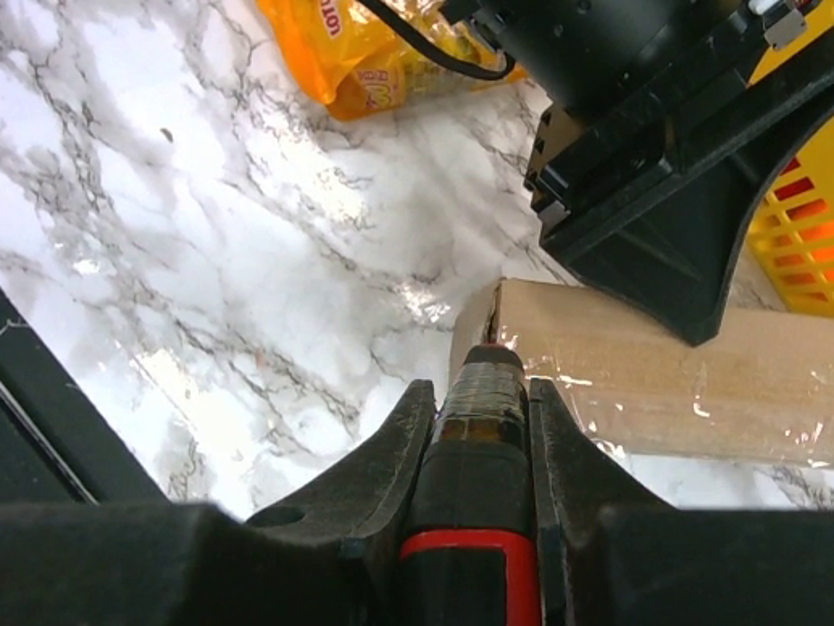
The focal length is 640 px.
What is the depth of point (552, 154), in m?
0.191
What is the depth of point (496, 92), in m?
0.444
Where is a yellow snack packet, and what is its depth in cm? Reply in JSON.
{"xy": [349, 60], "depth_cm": 36.2}
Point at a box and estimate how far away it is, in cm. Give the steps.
Pixel: (786, 388)
Edges: (732, 459), (750, 310)
Span in the image = sqrt((750 - 732)^2 + (459 - 310)^2) = 150 px
Actual span ≈ 6.0 cm
Depth = focal length * actual span / span in the image = 640 * 6.0 / 150 = 25.6 cm
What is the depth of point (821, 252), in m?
0.381
